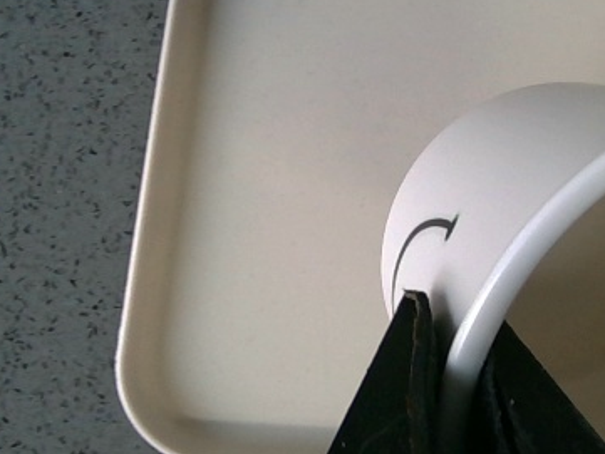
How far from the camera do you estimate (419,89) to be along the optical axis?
0.246 meters

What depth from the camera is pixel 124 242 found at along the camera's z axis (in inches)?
9.31

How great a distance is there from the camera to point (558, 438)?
0.070 meters

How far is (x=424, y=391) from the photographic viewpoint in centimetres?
7.6

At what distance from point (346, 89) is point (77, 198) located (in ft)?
0.329

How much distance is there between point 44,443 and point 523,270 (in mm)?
204

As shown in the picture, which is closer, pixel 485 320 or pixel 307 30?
pixel 485 320

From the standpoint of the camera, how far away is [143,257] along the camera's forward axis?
0.227 meters

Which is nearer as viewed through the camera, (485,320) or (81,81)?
(485,320)

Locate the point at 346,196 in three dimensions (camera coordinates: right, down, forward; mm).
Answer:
(16, -11, 243)

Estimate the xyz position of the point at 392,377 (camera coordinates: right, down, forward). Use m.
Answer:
(0.011, 0.018, 0.080)

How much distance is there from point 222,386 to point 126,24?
0.130 metres

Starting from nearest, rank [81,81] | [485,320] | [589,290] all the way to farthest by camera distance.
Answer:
[485,320] < [589,290] < [81,81]

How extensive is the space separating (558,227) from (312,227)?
171 mm

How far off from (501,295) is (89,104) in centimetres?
19.3

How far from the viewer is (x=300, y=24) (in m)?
0.243

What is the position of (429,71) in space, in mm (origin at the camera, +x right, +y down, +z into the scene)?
(48, -59, 246)

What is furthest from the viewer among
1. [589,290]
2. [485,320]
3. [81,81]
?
[81,81]

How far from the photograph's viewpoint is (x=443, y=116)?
246 millimetres

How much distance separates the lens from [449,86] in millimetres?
247

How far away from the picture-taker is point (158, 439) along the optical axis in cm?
22.6

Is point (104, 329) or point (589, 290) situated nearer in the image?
point (589, 290)

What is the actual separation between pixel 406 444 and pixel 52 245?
0.190 metres
